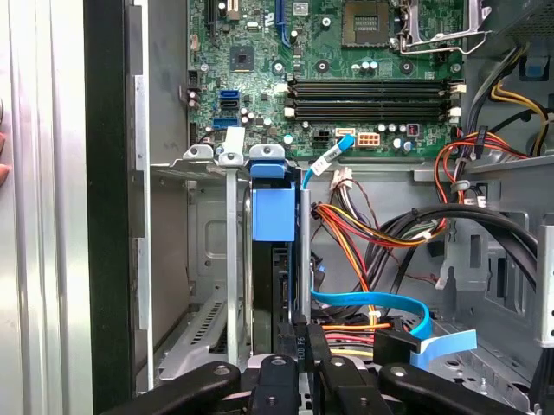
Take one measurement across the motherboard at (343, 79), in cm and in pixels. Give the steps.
Real size ~ 23.7 cm
Opposite edges: (187, 79), (460, 79)
Apparent size = 460 - 187 = 273 px
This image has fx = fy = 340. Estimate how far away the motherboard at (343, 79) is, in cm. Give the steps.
Depth = focal length * real size / apparent size = 340 * 23.7 / 273 = 29.5 cm
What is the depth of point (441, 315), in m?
0.323
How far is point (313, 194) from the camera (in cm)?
31.8
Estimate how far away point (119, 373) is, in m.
0.158
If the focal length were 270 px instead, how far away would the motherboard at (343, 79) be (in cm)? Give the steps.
Depth = focal length * real size / apparent size = 270 * 23.7 / 273 = 23.4 cm
